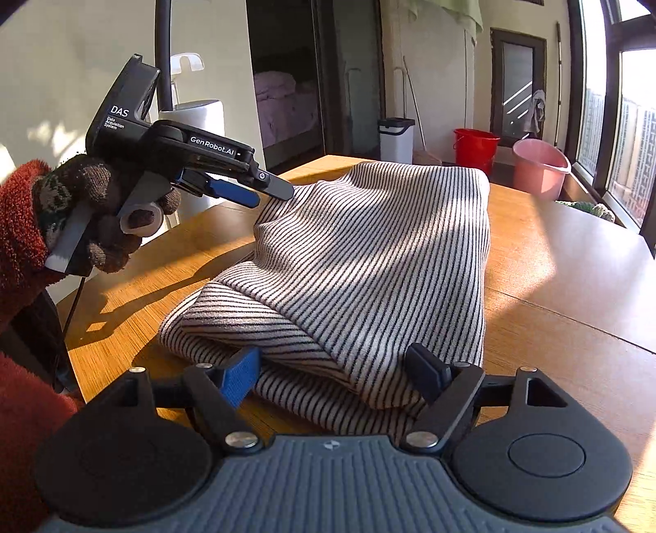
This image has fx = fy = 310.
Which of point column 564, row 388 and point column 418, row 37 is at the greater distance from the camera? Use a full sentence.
Ranking point column 564, row 388 and point column 418, row 37 by depth, the farther comes out as point column 418, row 37.
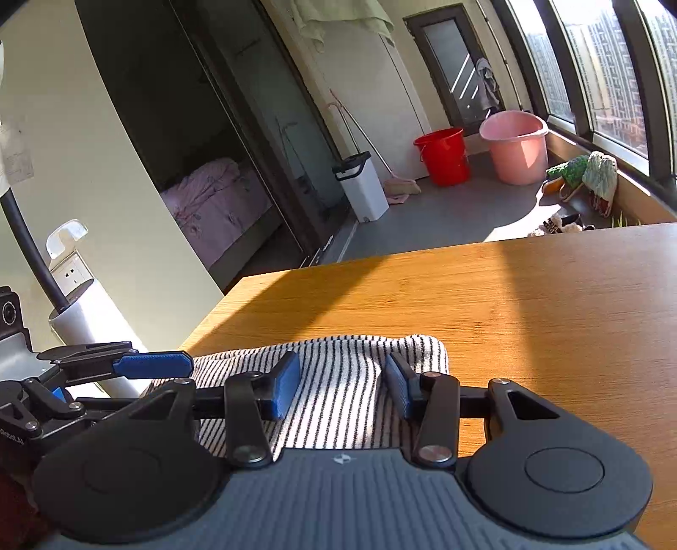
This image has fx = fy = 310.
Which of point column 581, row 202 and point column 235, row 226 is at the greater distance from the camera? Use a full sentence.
Ranking point column 581, row 202 and point column 235, row 226 by depth, the farther comes out as point column 235, row 226.
